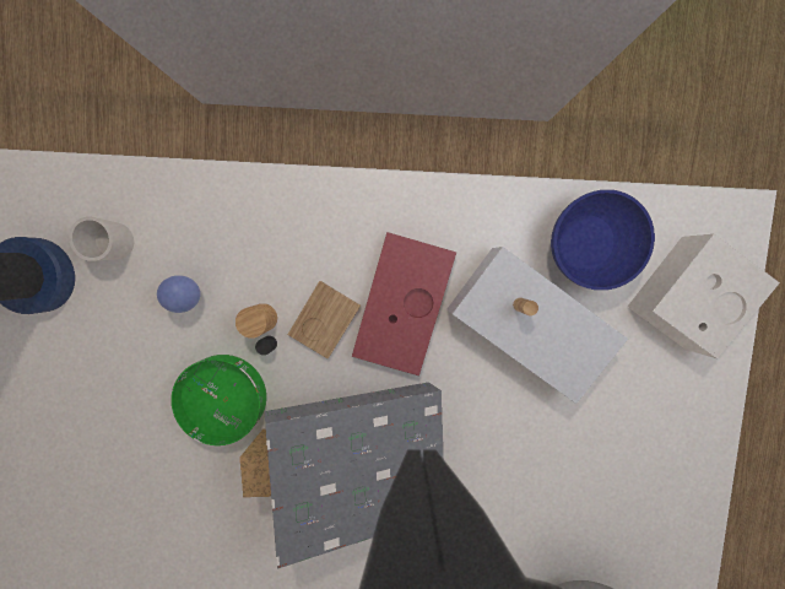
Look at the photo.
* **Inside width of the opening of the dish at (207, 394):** 10 cm
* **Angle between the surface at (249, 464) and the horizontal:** 0°
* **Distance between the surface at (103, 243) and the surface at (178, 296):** 13 cm
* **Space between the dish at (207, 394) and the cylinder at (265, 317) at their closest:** 4 cm
